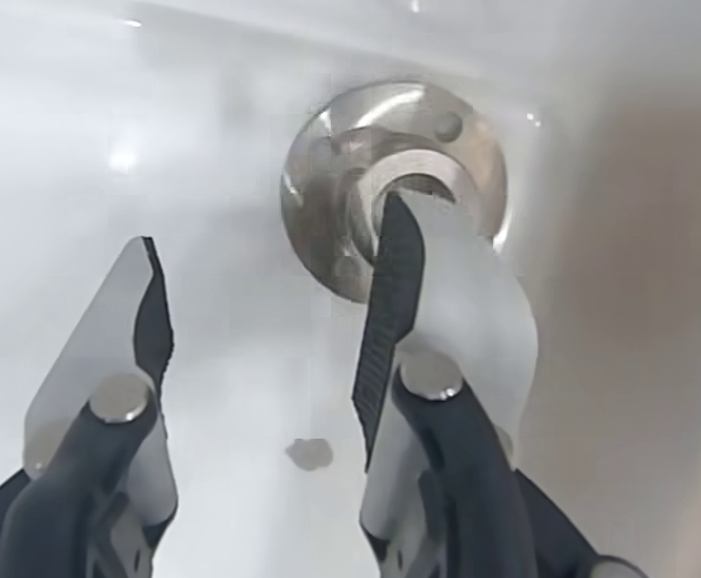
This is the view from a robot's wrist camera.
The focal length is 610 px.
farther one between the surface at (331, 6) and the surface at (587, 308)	the surface at (587, 308)
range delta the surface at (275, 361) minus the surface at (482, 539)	11.0cm
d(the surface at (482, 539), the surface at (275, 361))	11.6cm
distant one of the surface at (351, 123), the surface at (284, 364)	the surface at (284, 364)
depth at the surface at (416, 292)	9.8cm
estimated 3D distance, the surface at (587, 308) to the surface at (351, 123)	8.7cm
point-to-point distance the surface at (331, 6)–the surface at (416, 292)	8.5cm
